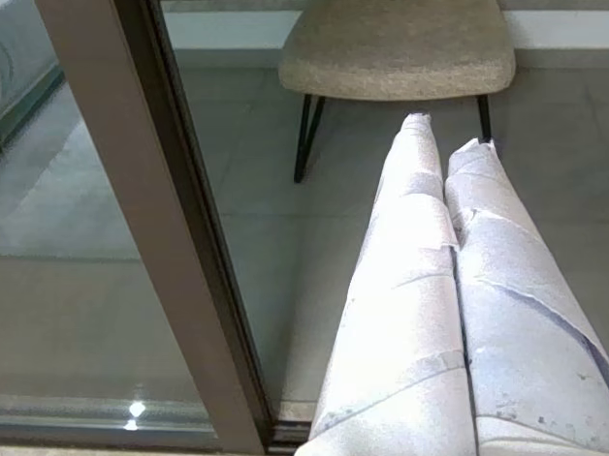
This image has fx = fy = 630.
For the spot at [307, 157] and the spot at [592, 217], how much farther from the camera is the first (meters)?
0.34 meters, approximately.

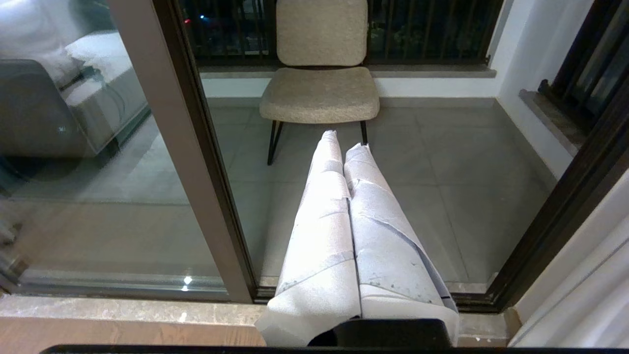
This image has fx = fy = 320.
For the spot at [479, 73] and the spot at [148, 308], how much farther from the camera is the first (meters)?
0.91 meters, approximately.

